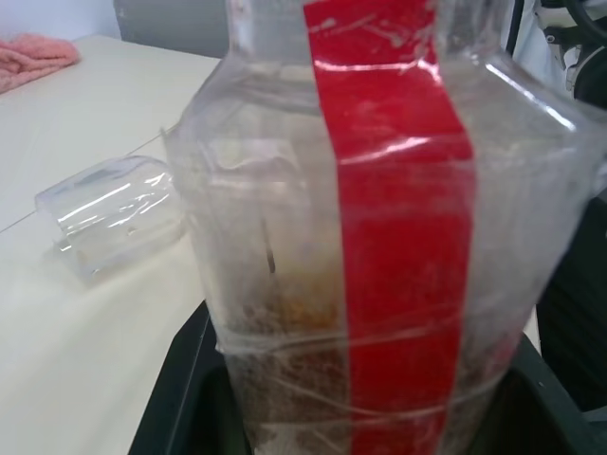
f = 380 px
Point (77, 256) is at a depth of 28 cm.
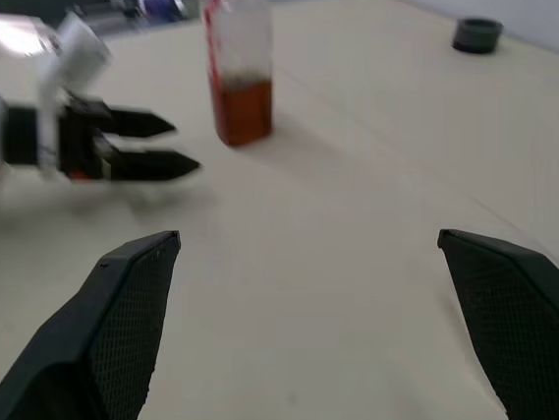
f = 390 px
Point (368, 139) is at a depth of 41 cm.
